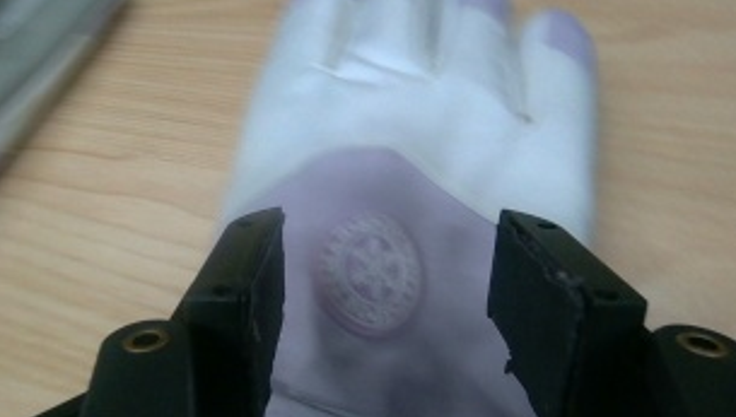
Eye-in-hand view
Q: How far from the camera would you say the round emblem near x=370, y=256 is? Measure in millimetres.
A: about 137 millimetres
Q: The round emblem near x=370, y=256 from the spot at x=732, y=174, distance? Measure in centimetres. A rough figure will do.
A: about 12 centimetres
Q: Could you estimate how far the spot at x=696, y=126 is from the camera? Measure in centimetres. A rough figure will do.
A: about 18 centimetres
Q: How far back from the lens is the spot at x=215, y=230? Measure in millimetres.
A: about 167 millimetres
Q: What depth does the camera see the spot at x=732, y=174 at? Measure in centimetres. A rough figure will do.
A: about 17 centimetres
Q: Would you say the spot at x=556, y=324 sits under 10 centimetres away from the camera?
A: yep
